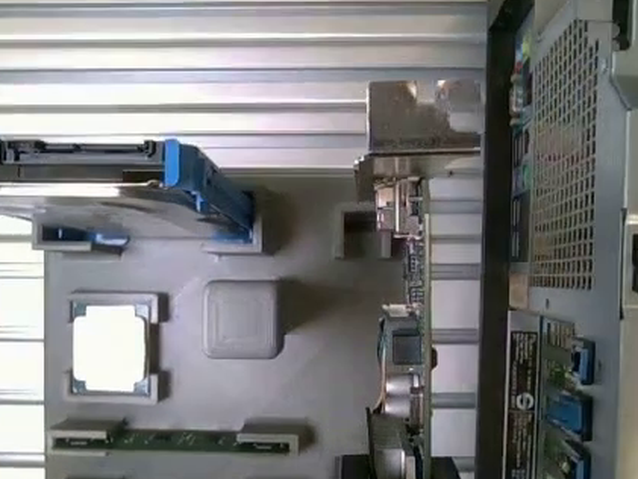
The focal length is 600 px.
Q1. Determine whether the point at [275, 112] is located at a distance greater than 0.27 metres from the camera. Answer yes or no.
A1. Yes

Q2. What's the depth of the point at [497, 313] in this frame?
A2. 0.336 metres

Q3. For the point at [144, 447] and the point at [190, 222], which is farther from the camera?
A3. The point at [144, 447]

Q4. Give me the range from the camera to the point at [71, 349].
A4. 0.357 metres

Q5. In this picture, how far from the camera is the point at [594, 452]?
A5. 0.196 metres

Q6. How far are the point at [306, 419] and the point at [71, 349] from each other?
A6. 0.145 metres

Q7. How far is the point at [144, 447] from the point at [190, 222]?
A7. 0.137 metres

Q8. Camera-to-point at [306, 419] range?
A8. 0.348 metres

